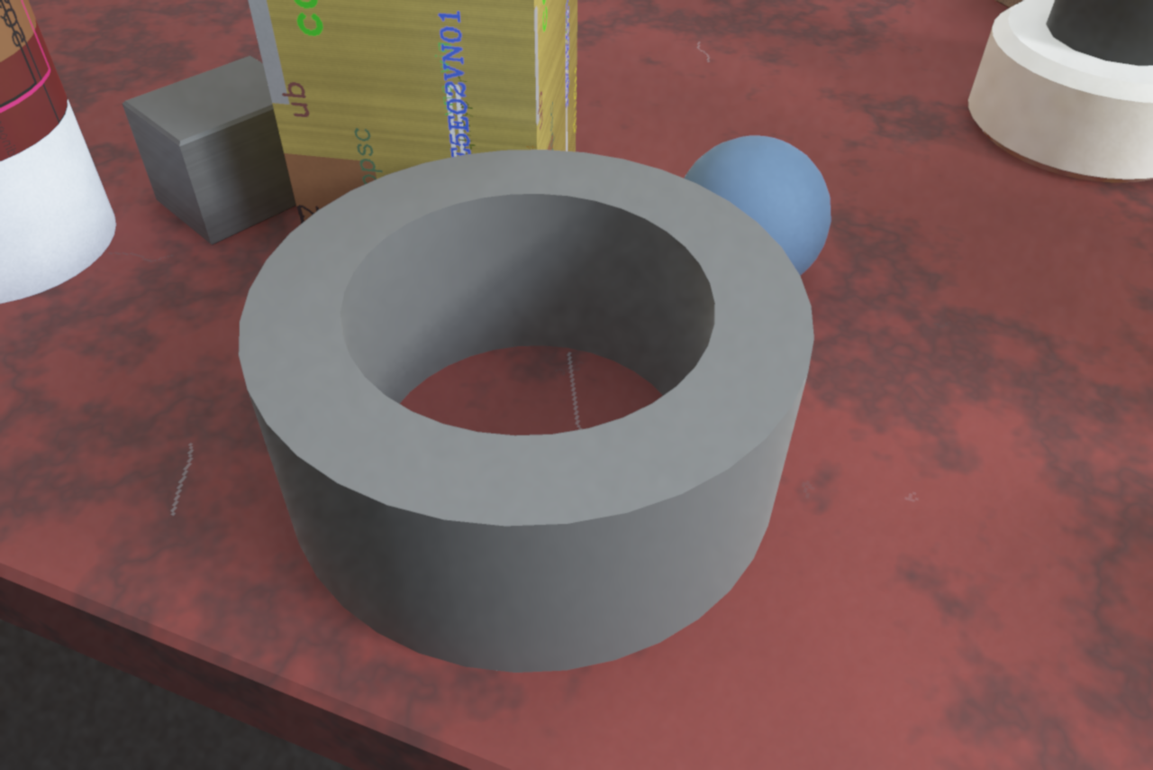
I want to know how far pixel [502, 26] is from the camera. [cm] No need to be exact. 22 cm
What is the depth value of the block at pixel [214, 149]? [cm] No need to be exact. 27 cm
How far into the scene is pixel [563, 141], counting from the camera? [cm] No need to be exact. 28 cm
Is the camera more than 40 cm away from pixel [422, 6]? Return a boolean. false
